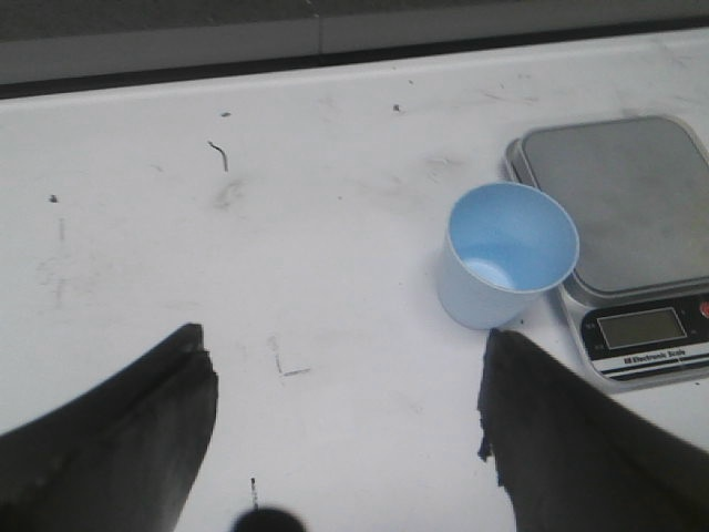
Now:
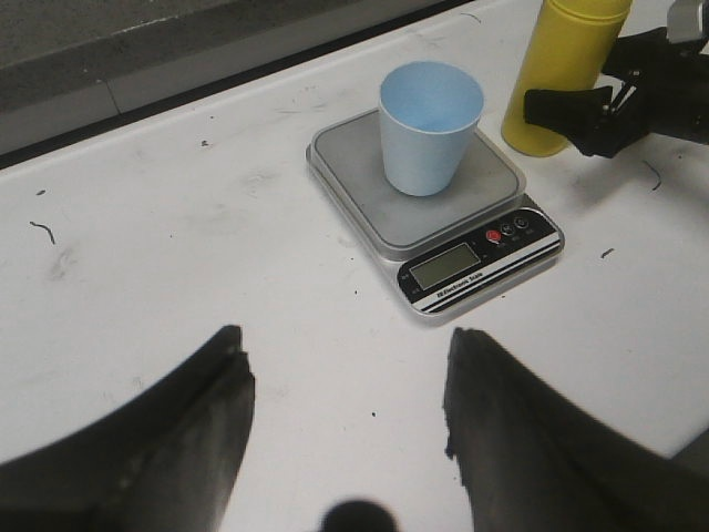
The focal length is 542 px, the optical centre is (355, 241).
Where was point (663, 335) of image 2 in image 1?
out of view
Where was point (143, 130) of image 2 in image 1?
[338, 77]
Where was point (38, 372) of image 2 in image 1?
[182, 297]
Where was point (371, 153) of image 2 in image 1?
[587, 171]
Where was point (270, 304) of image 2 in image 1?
[425, 304]
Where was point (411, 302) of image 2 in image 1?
[591, 358]
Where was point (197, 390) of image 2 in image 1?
on the gripper
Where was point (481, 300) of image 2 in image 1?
[672, 384]
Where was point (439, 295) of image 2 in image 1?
[626, 361]
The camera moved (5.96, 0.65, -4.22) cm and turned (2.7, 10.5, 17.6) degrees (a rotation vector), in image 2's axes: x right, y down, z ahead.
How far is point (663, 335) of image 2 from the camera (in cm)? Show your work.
Match in image 1: out of view, so can't triangulate
Depth by eye ≈ 41.4 cm
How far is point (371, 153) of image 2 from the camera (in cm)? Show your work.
Match in image 1: (587, 171)
Lens distortion: small
With the camera's turn undone = (587, 171) rotated by (-2.7, -10.5, -17.6) degrees = (451, 151)
Shift in x = 451 - 371 = 80 px
Pixels from centre = 451 - 355 = 96 px
Depth = (focal length * move right - pixels from centre * move ahead) / shift = (542 * 5.96 - 96 * (-4.22)) / 80 = (3230.32 - (-405.12)) / 80 = 3635.44 / 80 = 45.4 cm
